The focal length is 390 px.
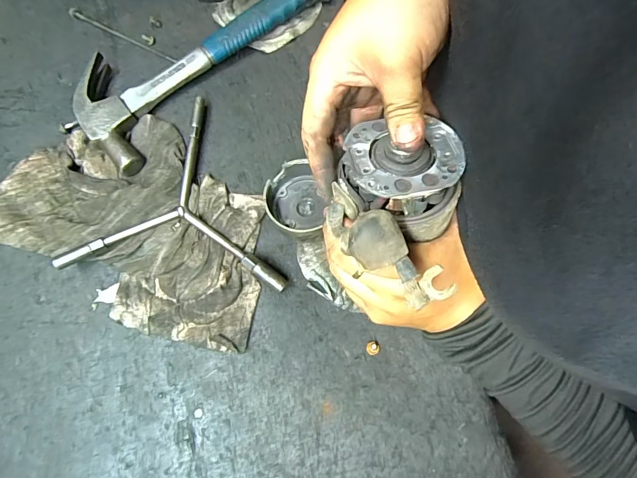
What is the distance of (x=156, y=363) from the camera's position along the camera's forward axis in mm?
382

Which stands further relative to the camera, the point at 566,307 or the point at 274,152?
the point at 274,152

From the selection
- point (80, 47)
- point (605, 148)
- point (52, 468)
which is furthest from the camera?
point (80, 47)

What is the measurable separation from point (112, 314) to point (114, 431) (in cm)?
11.0

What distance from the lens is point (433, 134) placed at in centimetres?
24.0

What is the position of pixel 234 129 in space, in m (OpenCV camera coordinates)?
(-0.098, -0.126, 0.445)

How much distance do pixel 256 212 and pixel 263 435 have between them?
22.0 cm

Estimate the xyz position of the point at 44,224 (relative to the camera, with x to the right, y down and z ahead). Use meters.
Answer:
(-0.289, -0.015, 0.405)

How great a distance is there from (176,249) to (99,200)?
10.5 cm

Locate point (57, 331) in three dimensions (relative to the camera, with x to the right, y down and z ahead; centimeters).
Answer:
(-26.5, 9.3, 38.9)

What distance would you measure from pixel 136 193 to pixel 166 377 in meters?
0.188

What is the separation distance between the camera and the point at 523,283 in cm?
17.9

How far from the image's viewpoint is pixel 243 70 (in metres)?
0.465

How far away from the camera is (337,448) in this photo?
365 millimetres

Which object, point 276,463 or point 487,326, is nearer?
point 487,326

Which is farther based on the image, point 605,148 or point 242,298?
point 242,298

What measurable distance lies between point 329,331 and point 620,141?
306 mm

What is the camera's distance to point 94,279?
402 mm

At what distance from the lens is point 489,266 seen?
195mm

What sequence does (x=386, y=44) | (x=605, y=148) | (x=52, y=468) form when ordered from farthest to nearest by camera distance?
1. (x=52, y=468)
2. (x=386, y=44)
3. (x=605, y=148)

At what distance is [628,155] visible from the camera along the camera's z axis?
13.7cm

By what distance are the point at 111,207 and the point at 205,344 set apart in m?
0.174

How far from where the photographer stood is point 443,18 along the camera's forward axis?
7.63 inches
